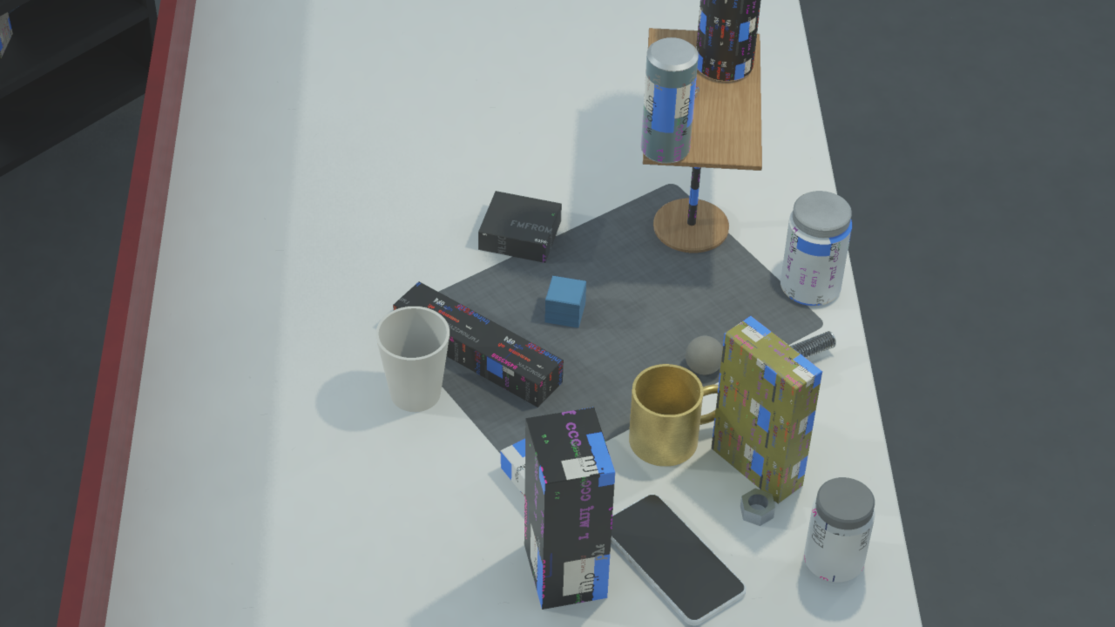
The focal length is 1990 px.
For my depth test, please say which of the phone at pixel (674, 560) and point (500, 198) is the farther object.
Point (500, 198)
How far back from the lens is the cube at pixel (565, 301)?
Approx. 2.20 meters
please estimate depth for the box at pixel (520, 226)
Approx. 2.30 meters
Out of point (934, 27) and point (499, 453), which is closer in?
Point (499, 453)
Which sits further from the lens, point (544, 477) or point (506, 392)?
Point (506, 392)
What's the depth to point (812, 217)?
Approx. 2.18 meters
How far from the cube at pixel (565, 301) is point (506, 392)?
Approx. 0.13 meters
